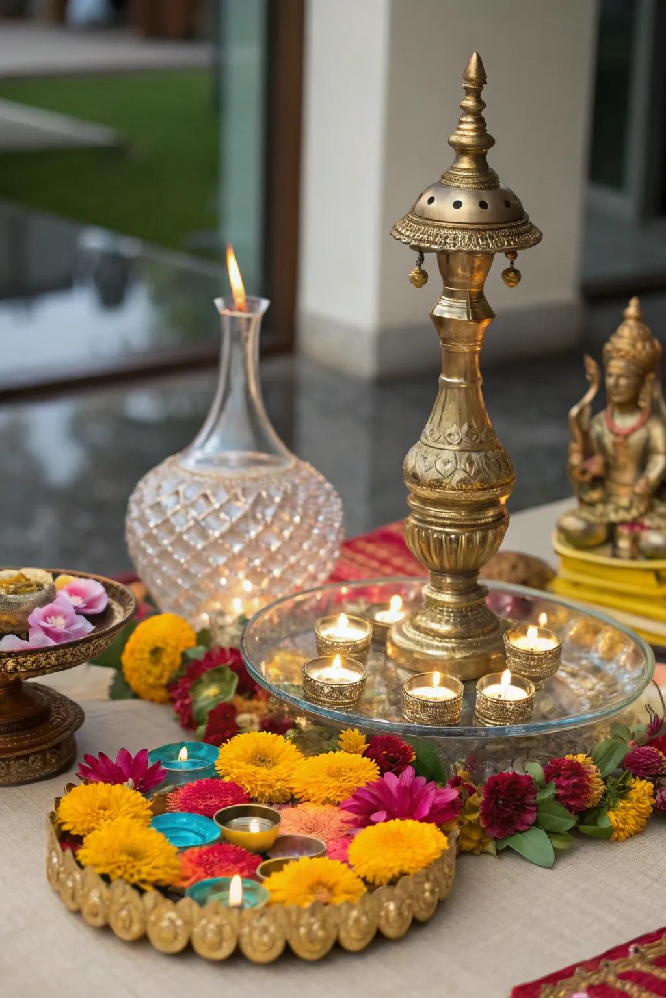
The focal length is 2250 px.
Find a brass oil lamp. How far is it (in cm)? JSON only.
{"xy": [462, 416], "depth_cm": 153.7}
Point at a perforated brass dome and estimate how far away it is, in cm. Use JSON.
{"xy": [467, 191], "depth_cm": 148.2}
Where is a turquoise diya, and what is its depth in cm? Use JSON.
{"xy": [229, 892], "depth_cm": 133.3}
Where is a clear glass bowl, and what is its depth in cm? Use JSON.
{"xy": [556, 713], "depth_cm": 151.0}
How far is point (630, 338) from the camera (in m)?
1.853
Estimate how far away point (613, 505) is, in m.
1.894
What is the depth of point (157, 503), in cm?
180.1
